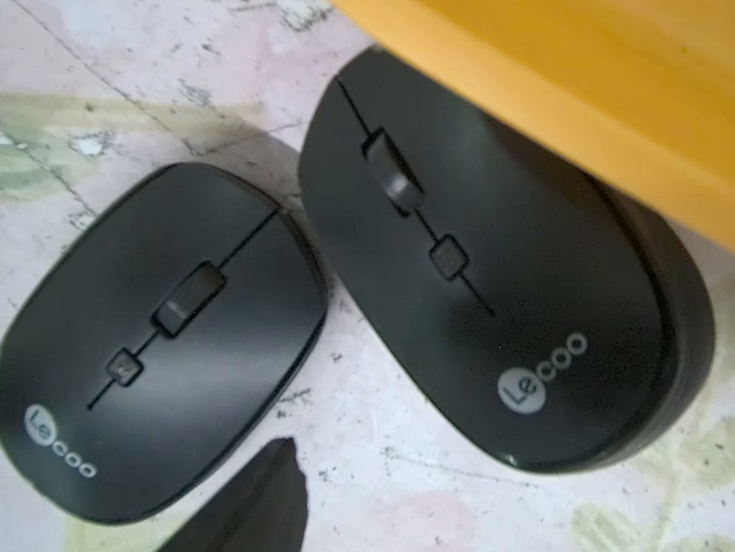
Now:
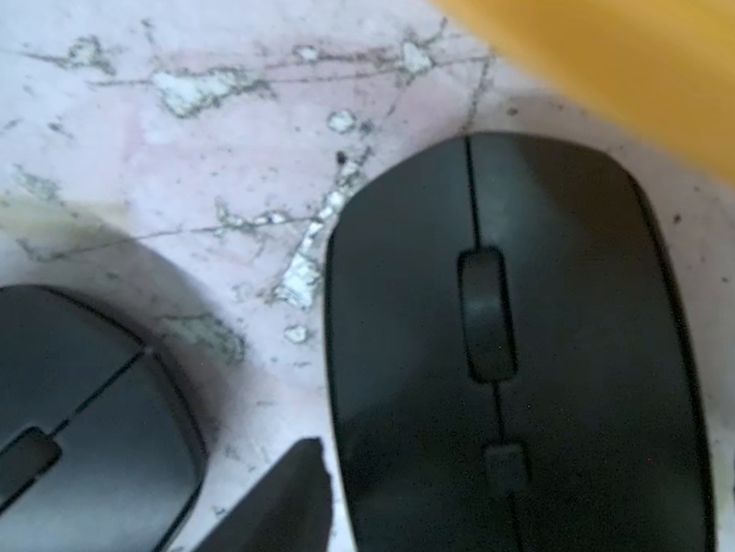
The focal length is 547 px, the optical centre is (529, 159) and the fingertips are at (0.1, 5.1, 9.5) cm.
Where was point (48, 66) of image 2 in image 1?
out of view
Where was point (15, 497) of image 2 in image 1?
[196, 312]
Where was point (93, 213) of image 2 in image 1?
[236, 113]
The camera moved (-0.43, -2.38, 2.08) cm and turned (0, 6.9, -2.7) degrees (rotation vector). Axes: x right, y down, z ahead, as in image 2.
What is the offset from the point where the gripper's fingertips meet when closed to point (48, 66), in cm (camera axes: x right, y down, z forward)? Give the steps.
In image 1: out of view, so can't triangulate
Depth ≈ 9.9 cm
Right of the camera = (x - centre x) · depth / focal length = (48 - 529) · 9.9 / 547 = -8.7 cm
Down from the camera = (y - centre y) · depth / focal length = (66 - 159) · 9.9 / 547 = -1.7 cm
From the fingertips = (right, down, depth) - fingertips = (-8.7, -1.7, 9.9) - (0.1, 5.1, 9.5) = (-8.8, -6.8, 0.4) cm
Would closing now pinch that exact spot? no
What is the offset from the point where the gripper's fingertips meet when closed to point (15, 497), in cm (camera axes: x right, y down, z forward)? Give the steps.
In image 1: (196, 312)
Lens distortion: small
Corrected for the turn = (196, 312) rotated by (0, -6.9, 2.7) degrees = (90, 307)
Parallax in y = 307 - 497 = -190 px
Pixels from centre = 307 - 159 = 148 px
Depth = (focal length · move down - pixels from centre · move ahead) / parallax = (547 · (-2.38) - 148 · 2.08) / (-190) = (-1301.86 - 307.84) / (-190) = -1609.7 / (-190) = 8.5 cm
Right of the camera ≈ -8.0 cm
Down from the camera ≈ 4.9 cm
From the fingertips = (right, down, depth) - fingertips = (-8.0, 4.9, 8.5) - (0.1, 5.1, 9.5) = (-8.1, -0.2, -1.0) cm
Would closing now pinch that exact spot? no
